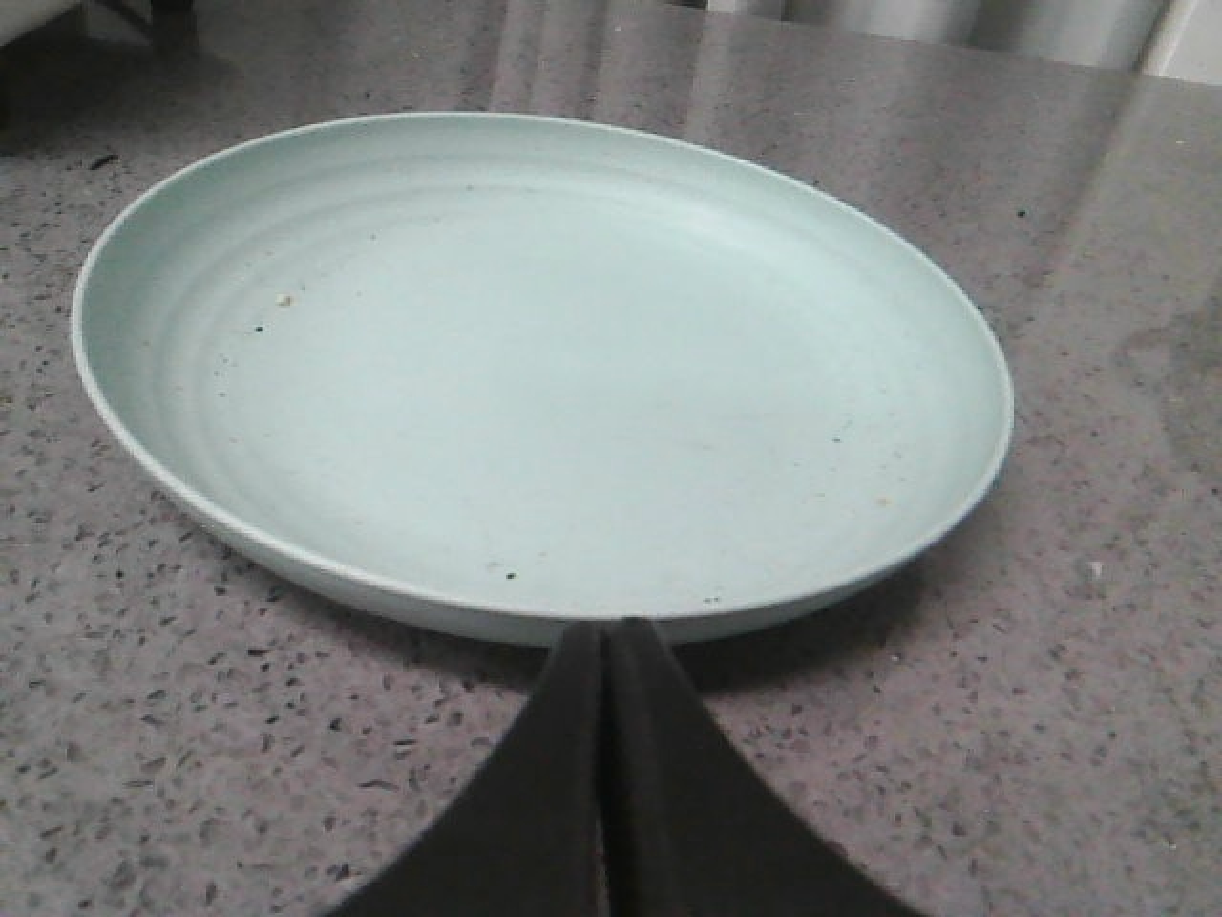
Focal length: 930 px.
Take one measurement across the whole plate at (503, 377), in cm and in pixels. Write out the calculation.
Real span ≈ 18.2 cm
Edge pixels: (73, 329), (1009, 433)
Span in pixels = √((1009 - 73)² + (433 - 329)²) = 942 px
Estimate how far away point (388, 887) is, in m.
0.06
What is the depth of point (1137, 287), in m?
0.32
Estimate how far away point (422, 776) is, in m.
0.14
